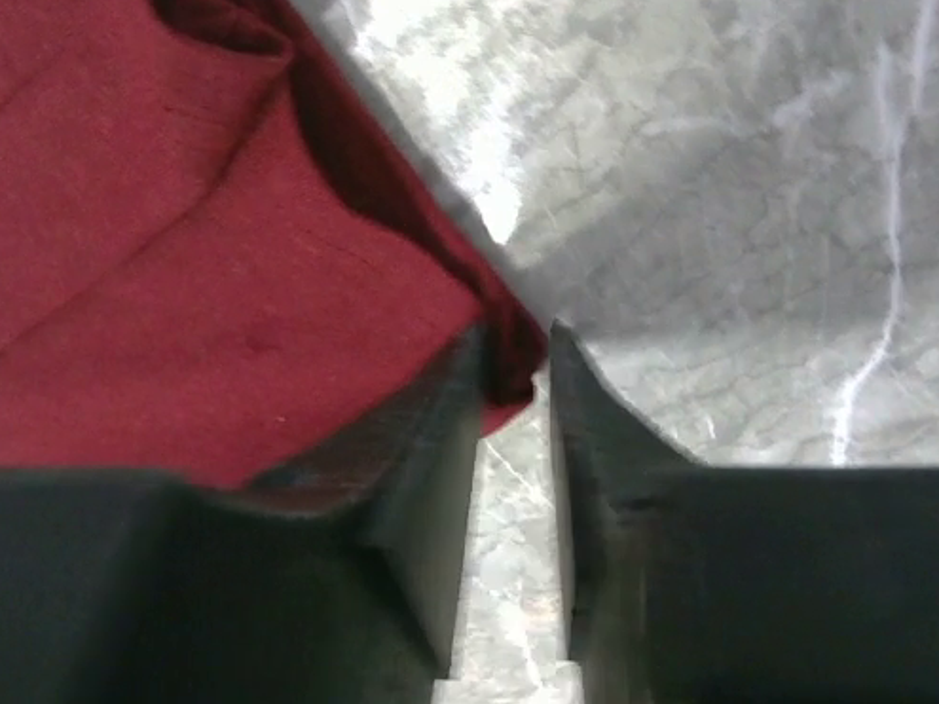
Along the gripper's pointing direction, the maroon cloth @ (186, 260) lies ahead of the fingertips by 17 mm.
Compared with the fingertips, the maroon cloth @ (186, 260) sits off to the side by 70 mm to the left.
